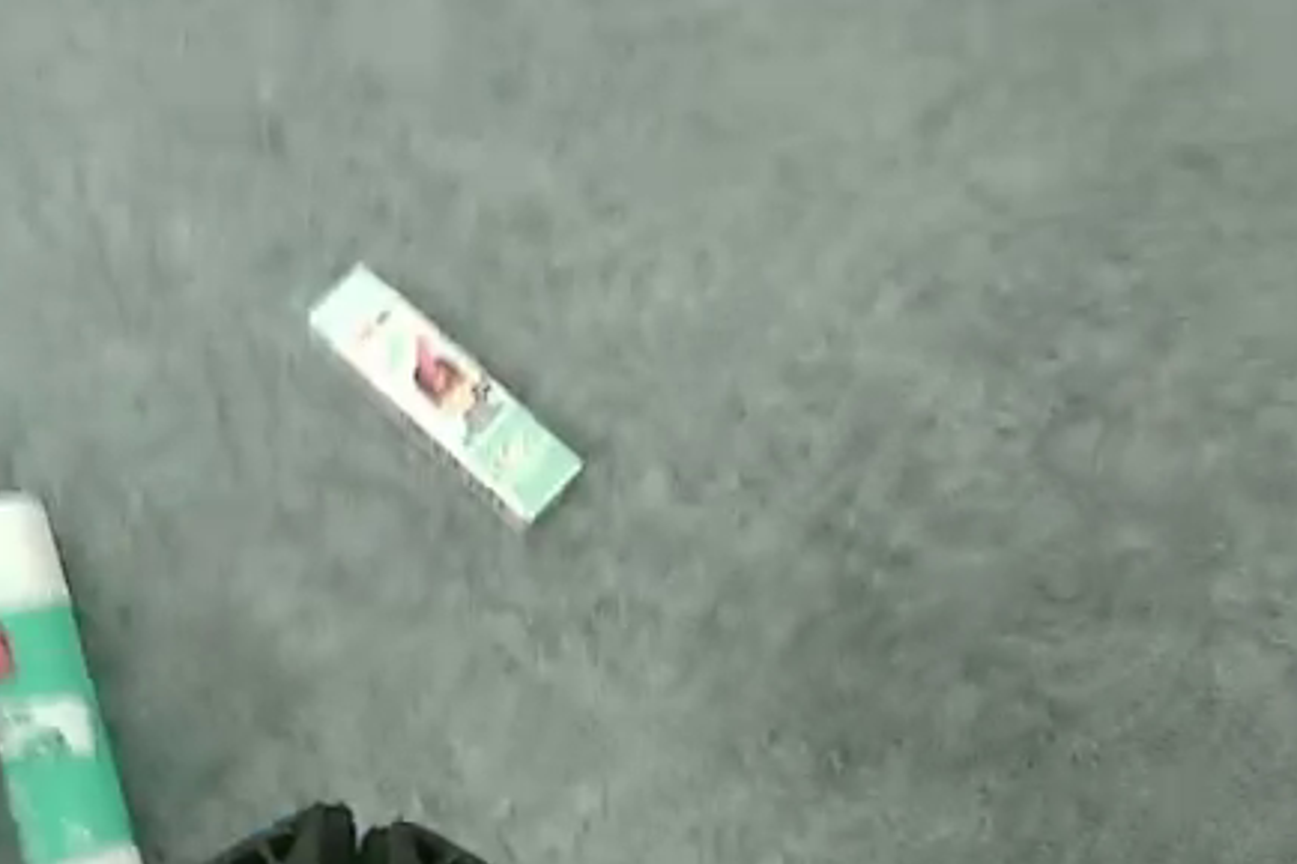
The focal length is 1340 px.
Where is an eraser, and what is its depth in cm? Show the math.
Pixel: (428, 378)
Edge pixels: (332, 291), (557, 497)
Span in pixels = √((557 - 332)² + (497 - 291)²) = 305 px
True span ≈ 6.5 cm
Depth = focal length · true span / span in pixels = 1340 · 6.5 / 305 = 28.6 cm
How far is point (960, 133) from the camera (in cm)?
29.8
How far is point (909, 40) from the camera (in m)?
0.303
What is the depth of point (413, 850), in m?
0.128
